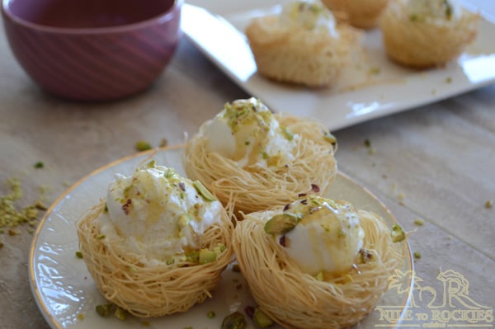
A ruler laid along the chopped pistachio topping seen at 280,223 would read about 1.5 cm.
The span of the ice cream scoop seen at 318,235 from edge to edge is 4.1 cm.
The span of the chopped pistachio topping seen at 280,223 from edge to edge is 0.9 cm.
